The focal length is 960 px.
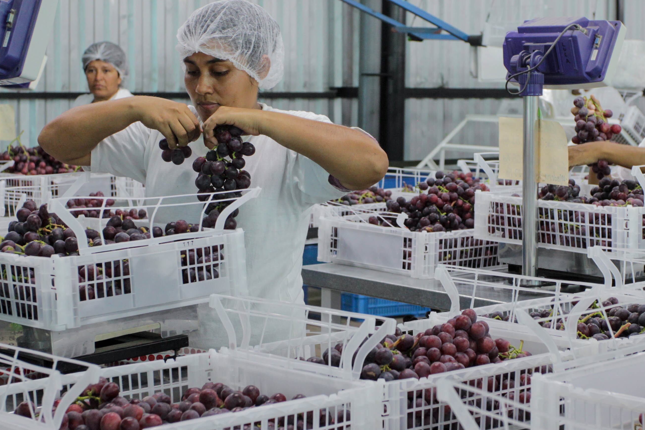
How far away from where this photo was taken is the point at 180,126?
201 cm

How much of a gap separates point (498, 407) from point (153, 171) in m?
1.07

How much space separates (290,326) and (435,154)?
205 inches

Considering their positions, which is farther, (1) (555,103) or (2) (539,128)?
(1) (555,103)

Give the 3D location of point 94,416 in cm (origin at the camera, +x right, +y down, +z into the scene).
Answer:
(-31, 27, 131)

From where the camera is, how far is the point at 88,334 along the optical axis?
1.87m

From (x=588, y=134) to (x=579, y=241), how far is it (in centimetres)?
44

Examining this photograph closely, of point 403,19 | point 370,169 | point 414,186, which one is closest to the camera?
point 370,169

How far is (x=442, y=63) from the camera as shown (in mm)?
7945

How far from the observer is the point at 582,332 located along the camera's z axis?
1796 mm

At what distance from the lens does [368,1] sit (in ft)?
24.0

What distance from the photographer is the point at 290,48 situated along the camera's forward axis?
748 cm

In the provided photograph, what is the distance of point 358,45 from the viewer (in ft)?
25.3

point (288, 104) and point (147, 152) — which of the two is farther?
point (288, 104)

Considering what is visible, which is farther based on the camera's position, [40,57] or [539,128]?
[539,128]

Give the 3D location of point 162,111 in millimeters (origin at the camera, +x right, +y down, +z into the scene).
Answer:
(-334, -215, 2011)

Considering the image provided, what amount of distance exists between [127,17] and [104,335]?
529 cm

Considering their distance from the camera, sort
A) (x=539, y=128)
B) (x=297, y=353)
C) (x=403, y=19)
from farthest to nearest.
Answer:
1. (x=403, y=19)
2. (x=539, y=128)
3. (x=297, y=353)

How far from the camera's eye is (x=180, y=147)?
2.08 meters

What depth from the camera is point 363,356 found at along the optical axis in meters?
1.41

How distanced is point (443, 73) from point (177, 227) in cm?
628

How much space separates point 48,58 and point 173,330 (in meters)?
4.96

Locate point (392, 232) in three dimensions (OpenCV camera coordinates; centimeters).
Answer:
(21, 5, 286)
